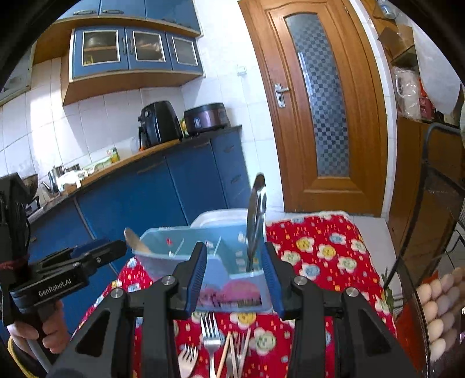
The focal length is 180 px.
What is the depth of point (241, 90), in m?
1.185
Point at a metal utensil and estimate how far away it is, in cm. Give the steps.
Position in the image: (257, 202)
Opposite edges: (254, 254), (258, 174)
Size in the image = √((258 − 254)² + (254 − 174)²) = 80 px
Actual size ≈ 10.5 cm
Depth = focal length × actual size ÷ size in the image = 180 × 10.5 ÷ 80 = 23.6 cm
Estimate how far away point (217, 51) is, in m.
1.072
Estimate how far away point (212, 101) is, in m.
1.341
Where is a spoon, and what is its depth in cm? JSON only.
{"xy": [133, 240], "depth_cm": 22.5}
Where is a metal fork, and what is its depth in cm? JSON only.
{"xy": [212, 341], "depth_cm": 19.8}
